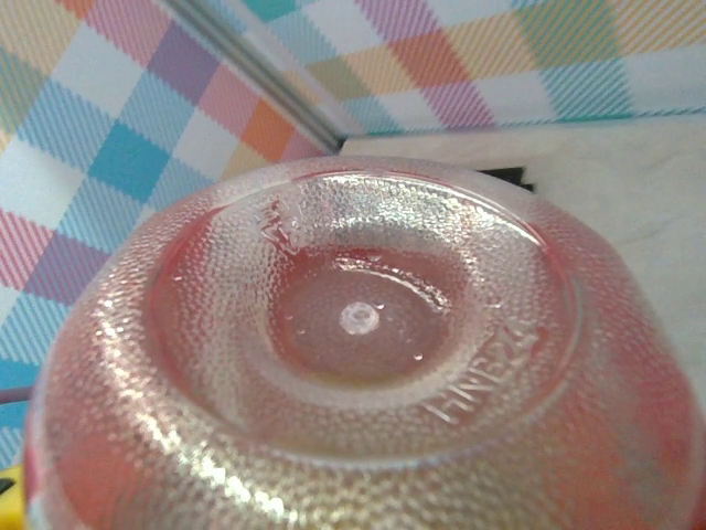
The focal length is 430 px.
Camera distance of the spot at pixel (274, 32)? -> 64.2 centimetres
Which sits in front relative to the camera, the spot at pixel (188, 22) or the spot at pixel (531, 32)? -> the spot at pixel (531, 32)
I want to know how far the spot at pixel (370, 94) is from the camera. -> 69.4 centimetres
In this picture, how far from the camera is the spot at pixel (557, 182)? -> 52.4 centimetres
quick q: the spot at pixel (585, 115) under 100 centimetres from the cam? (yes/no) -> yes
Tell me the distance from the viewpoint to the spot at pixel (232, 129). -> 72.8 centimetres
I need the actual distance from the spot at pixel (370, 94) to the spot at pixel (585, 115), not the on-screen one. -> 31.6 centimetres
